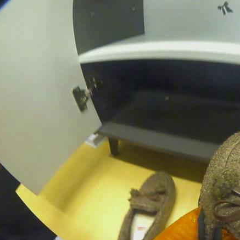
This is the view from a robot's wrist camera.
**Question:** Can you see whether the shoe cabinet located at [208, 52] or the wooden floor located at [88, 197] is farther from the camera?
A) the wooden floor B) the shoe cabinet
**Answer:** A)

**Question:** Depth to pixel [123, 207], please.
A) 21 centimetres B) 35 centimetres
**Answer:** B)

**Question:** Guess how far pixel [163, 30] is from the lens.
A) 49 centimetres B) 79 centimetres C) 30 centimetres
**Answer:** A)

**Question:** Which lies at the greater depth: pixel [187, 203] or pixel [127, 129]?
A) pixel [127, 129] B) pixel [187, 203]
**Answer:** A)

